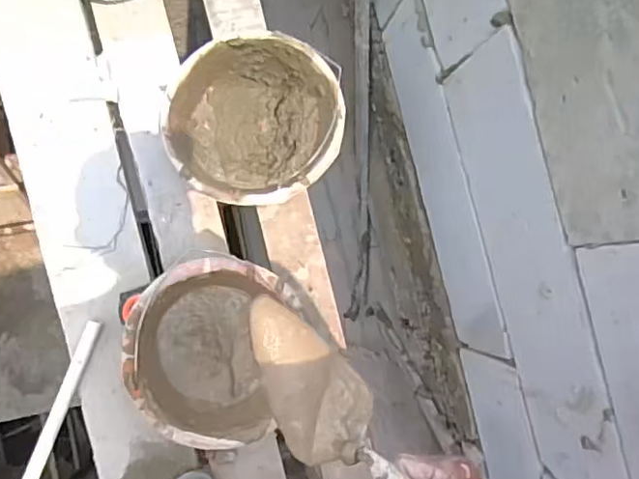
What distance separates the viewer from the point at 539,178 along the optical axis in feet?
2.307

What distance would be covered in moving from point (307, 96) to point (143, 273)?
0.386 meters

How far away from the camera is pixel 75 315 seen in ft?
2.947

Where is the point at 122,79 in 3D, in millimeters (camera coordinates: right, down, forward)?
(-324, -262, 933)

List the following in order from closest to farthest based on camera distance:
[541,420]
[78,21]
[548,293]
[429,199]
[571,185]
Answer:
[571,185] → [548,293] → [541,420] → [78,21] → [429,199]

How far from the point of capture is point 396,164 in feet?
3.789

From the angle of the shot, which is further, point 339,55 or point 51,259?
point 339,55

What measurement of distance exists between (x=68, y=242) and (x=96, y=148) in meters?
0.158

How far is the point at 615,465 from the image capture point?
0.693 meters

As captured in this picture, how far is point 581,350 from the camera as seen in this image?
0.699 metres

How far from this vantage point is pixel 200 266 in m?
0.796

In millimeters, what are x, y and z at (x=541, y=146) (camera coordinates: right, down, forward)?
(258, -109, 688)

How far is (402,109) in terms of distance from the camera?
107.1 cm

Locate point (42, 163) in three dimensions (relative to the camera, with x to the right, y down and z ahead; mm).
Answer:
(-436, -119, 890)

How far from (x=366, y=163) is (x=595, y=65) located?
73.9 cm

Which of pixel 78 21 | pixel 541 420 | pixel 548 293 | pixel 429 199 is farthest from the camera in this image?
pixel 429 199

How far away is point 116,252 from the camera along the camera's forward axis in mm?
917

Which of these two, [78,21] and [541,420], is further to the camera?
[78,21]

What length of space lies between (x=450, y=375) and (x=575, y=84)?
0.693 m

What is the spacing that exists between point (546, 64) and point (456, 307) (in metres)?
0.500

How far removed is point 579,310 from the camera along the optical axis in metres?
0.688

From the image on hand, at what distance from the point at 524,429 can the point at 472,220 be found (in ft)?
1.057

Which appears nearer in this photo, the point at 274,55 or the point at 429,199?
the point at 274,55
